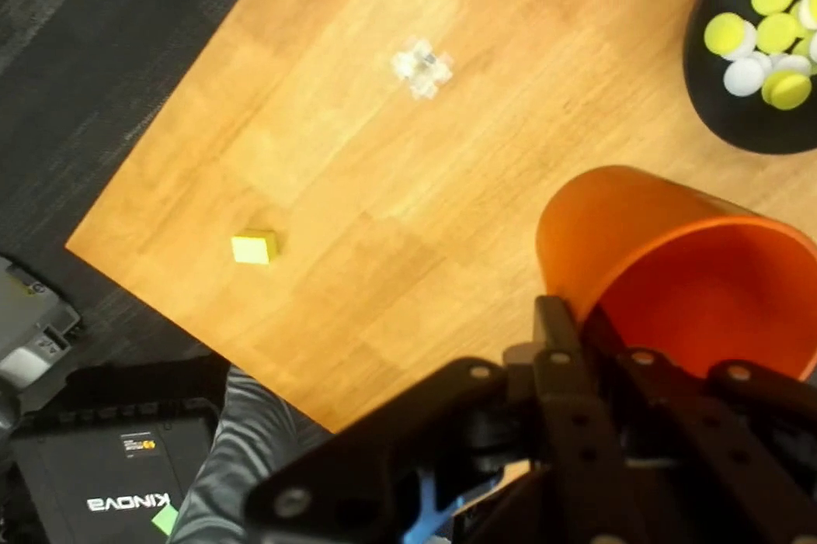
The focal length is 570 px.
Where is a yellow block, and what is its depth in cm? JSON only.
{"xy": [255, 247], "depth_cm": 57.2}
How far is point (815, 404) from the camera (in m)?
0.110
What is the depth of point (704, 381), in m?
0.126
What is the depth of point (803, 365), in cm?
17.0
